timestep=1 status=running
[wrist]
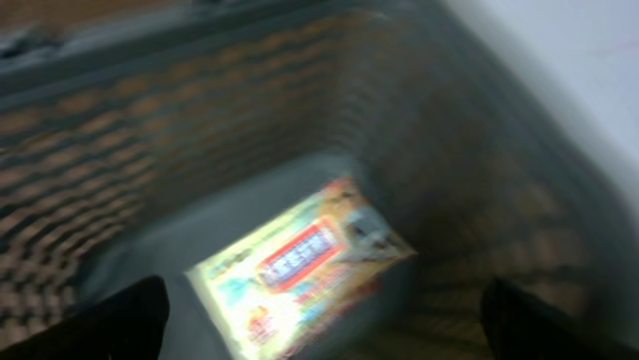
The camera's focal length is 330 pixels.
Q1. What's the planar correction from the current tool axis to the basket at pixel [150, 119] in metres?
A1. 0.127 m to the left; 0.007 m up

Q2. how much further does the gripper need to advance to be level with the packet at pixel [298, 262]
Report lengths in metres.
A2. about 0.211 m

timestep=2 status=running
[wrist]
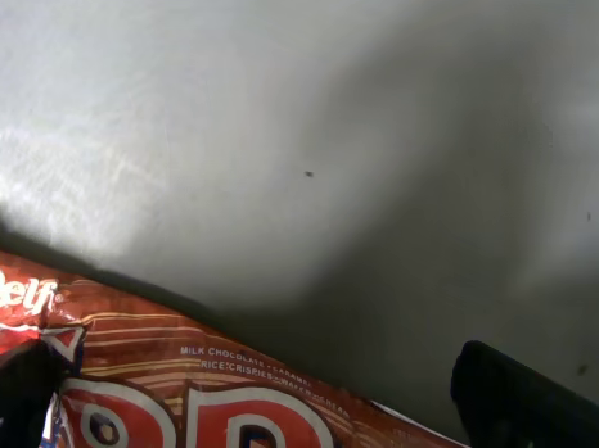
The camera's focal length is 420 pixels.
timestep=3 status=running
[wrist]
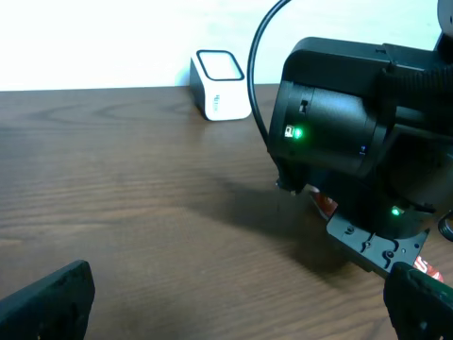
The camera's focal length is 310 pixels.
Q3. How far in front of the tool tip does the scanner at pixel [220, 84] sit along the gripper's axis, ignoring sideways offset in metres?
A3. about 0.436 m

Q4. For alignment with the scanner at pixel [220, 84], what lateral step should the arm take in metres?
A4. 0.028 m to the left

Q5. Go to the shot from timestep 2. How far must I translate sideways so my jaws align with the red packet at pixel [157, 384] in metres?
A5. 0.020 m to the left

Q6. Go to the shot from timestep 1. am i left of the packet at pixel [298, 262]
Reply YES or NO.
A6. NO

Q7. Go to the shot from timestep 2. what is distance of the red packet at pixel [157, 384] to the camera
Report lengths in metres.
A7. about 0.093 m

